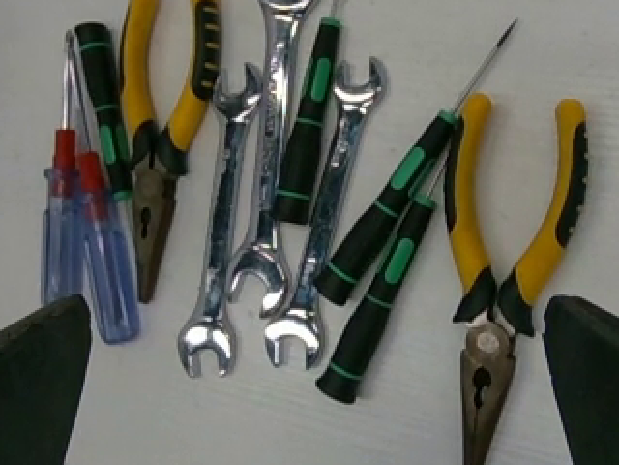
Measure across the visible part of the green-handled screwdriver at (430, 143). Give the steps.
True span ~ 14.6 cm
Opposite edges: (326, 298), (513, 22)
Span in pixels = sqrt((513 - 326)**2 + (298 - 22)**2) = 333 px
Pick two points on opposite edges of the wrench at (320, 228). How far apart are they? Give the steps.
True span ~ 12.2 cm
Opposite edges: (294, 337), (355, 85)
Span in pixels = sqrt((355 - 294)**2 + (337 - 85)**2) = 259 px
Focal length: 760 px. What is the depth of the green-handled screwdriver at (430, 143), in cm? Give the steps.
Distance from the camera = focal length * true span / span in pixels = 760 * 14.6 / 333 = 33.3 cm
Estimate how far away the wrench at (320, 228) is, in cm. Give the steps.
Distance from the camera = focal length * true span / span in pixels = 760 * 12.2 / 259 = 35.8 cm
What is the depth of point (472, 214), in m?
0.32
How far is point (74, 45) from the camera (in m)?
0.43
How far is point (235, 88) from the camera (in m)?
0.39
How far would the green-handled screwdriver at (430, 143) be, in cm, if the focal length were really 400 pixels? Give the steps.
Distance from the camera = focal length * true span / span in pixels = 400 * 14.6 / 333 = 17.5 cm
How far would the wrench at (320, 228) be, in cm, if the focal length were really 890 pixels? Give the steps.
Distance from the camera = focal length * true span / span in pixels = 890 * 12.2 / 259 = 41.9 cm
